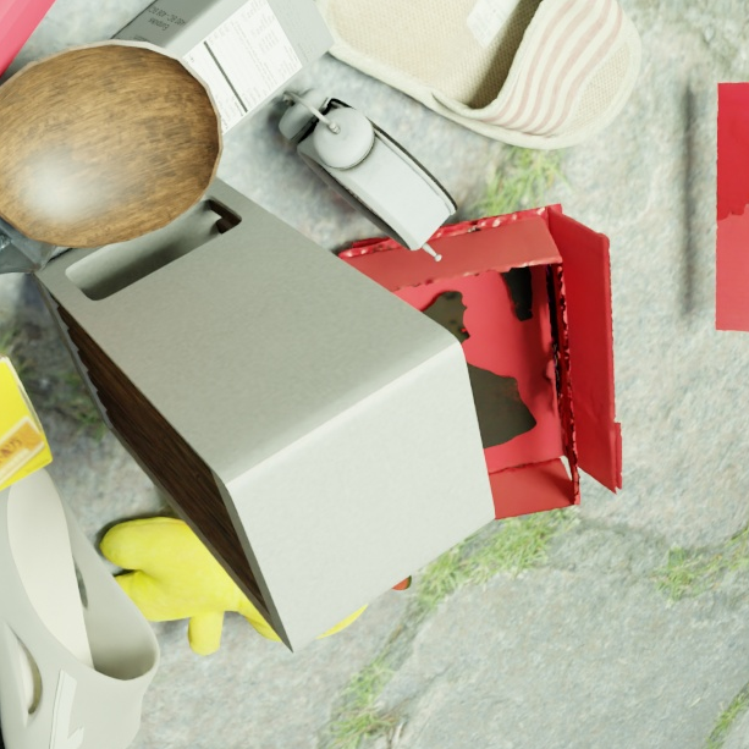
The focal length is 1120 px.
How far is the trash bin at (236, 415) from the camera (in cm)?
56.5
